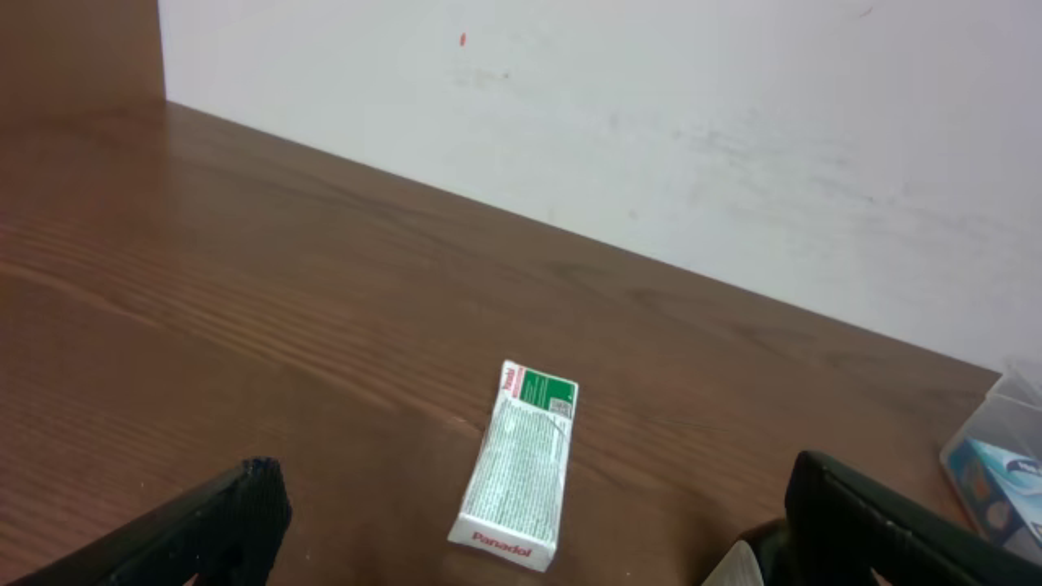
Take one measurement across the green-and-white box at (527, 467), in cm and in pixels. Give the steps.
True size ≈ 4.6 cm
Edge pixels: (481, 452), (564, 479)
Size in the image = sqrt((564 - 481)^2 + (479 - 452)^2) = 87 px
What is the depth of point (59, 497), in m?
0.23
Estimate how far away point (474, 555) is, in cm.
26.0
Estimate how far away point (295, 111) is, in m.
0.62
